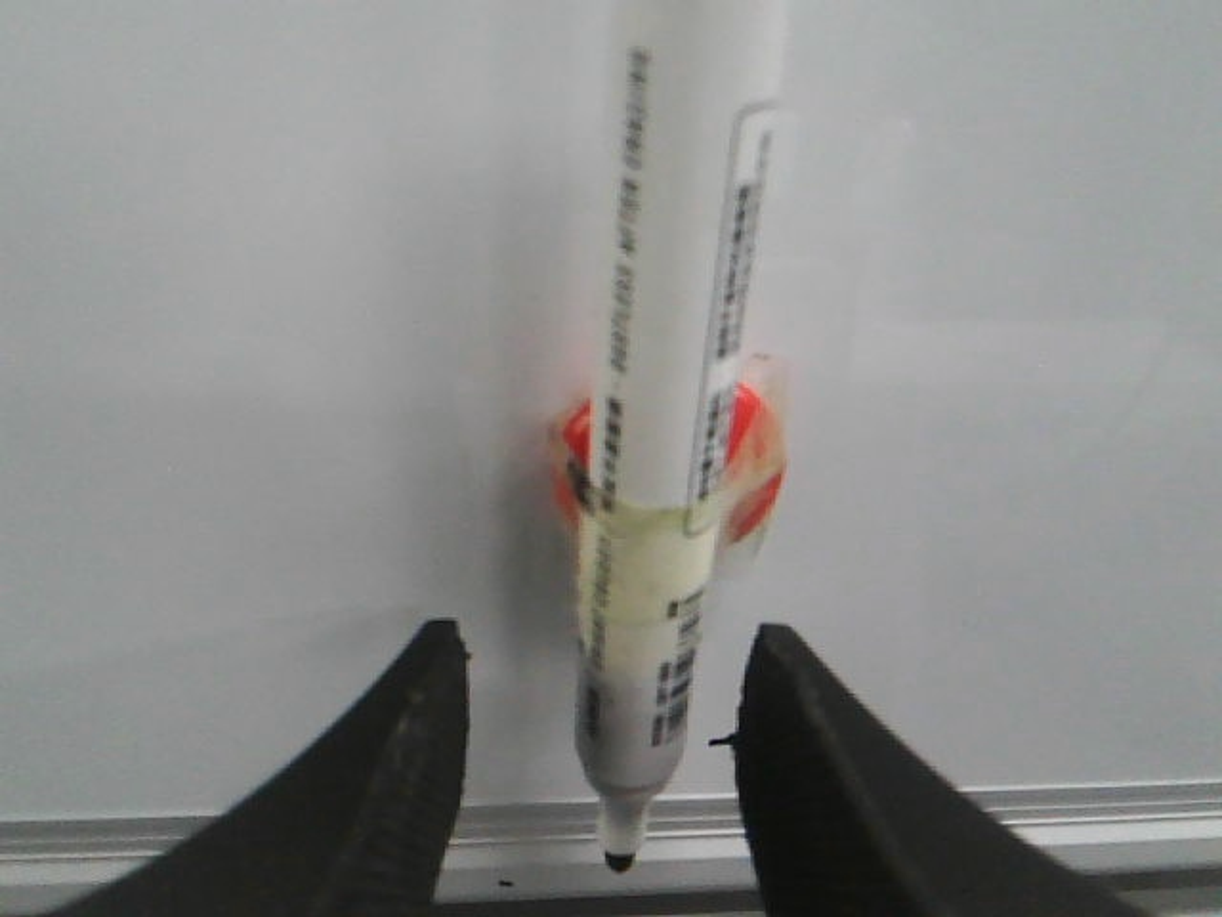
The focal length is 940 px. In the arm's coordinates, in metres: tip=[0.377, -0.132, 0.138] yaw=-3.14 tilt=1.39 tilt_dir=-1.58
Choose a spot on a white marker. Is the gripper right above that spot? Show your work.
White marker: pixel (697, 62)
Where the gripper would land: (608, 687)
Offset right in the picture ≈ 0.003 m
Offset up in the picture ≈ 0.005 m
Picture right, in the arm's axes = (cos(yaw), sin(yaw)) = (cos(-3.14), sin(-3.14)) = (-1.000, -0.002)
Picture up, in the arm's axes = (-sin(yaw), cos(yaw)) = (0.002, -1.000)
Move = offset right · picture right + offset up · picture up = 0.003 · (-1.000, -0.002) + 0.005 · (0.002, -1.000) = (-0.003, -0.005) m
Target = tip + move = (0.377, -0.132) + (-0.003, -0.005) = (0.374, -0.137) m
Length of the move = √((-0.003)² + (-0.005)²) = 0.006 m
Lined up (within 0.02 m)? 0.006 < 0.02, so yes
